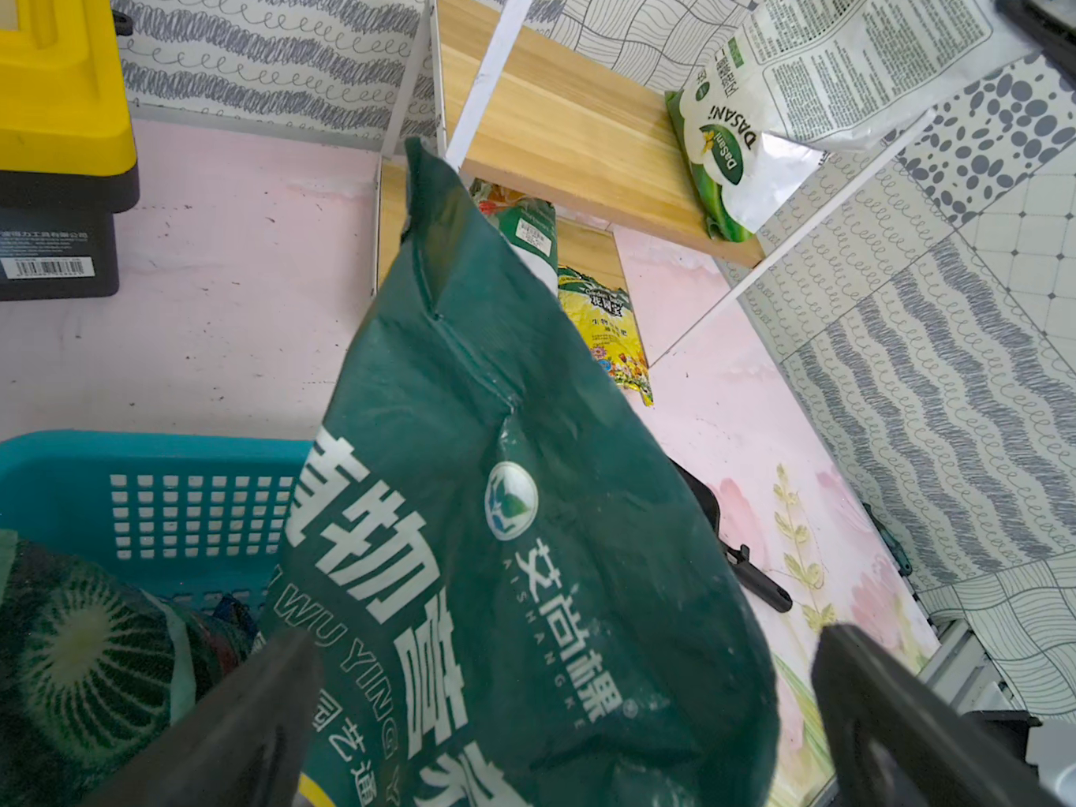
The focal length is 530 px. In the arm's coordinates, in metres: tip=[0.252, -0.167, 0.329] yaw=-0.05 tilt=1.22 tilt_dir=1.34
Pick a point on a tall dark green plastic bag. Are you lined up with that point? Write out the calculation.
Tall dark green plastic bag: at (510, 588)
Going straight down, the gripper lands at: (437, 726)
Gap right in the image ≈ 0.006 m
Gap up in the image ≈ 0.026 m
Image right, in the arm's axes = (cos(yaw), sin(yaw)) = (cos(-0.05), sin(-0.05)) = (0.999, -0.050)
Image up, in the arm's axes = (-sin(yaw), cos(yaw)) = (0.050, 0.999)
Move = gap right × image right + gap up × image up = 0.006 × (0.999, -0.050) + 0.026 × (0.050, 0.999) = (0.007, 0.026) m
Goal = tip + move = (0.252, -0.167) + (0.007, 0.026) = (0.259, -0.141) m
Length of the move = √(0.007² + 0.026²) = 0.027 m
Lined up (within 0.02 m)? 0.027 ≥ 0.02, so no
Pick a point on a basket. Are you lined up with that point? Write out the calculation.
Basket: at (169, 509)
Going straight down, the gripper lands at: (437, 726)
Gap right in the image ≈ -0.118 m
Gap up in the image ≈ 0.105 m
Image right, in the arm's axes = (cos(yaw), sin(yaw)) = (cos(-0.05), sin(-0.05)) = (0.999, -0.050)
Image up, in the arm's axes = (-sin(yaw), cos(yaw)) = (0.050, 0.999)
Move = gap right × image right + gap up × image up = -0.118 × (0.999, -0.050) + 0.105 × (0.050, 0.999) = (-0.113, 0.111) m
Goal = tip + move = (0.252, -0.167) + (-0.113, 0.111) = (0.139, -0.056) m
Length of the move = √((-0.113)² + 0.111²) = 0.158 m
Lined up (within 0.02 m)? 0.158 ≥ 0.02, so no
